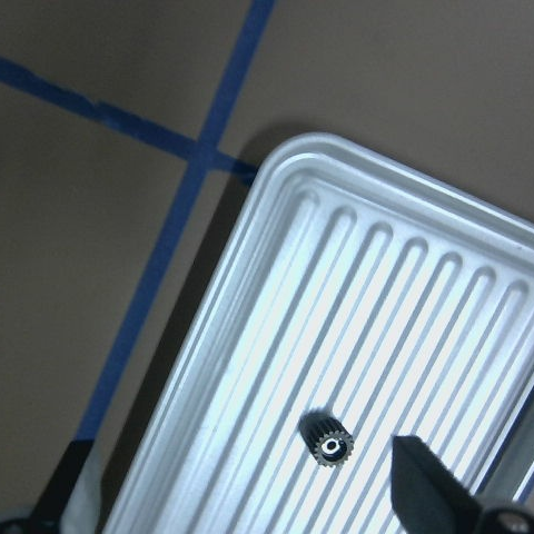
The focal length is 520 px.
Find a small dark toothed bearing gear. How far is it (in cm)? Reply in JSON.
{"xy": [330, 444], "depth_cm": 26.4}
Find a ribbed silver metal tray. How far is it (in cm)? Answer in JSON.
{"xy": [375, 297], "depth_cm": 25.8}
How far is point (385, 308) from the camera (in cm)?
26.0
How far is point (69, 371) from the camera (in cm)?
25.1
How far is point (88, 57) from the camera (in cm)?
22.6
